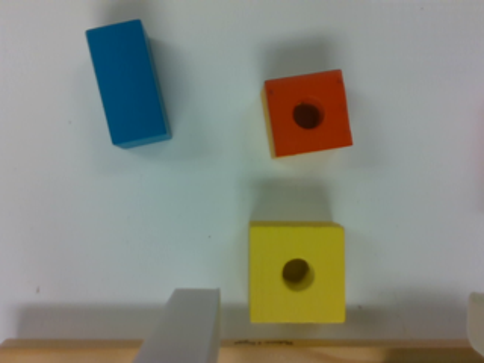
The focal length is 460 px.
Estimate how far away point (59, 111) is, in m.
0.27
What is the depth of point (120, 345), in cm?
26.0
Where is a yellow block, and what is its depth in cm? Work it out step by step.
Location: (297, 256)
Opposite edges: (297, 223), (297, 321)
Apparent size = 321 - 223 = 98 px
Real size: about 5.1 cm
Depth = focal length * real size / apparent size = 460 * 5.1 / 98 = 23.9 cm
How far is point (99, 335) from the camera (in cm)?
27.0
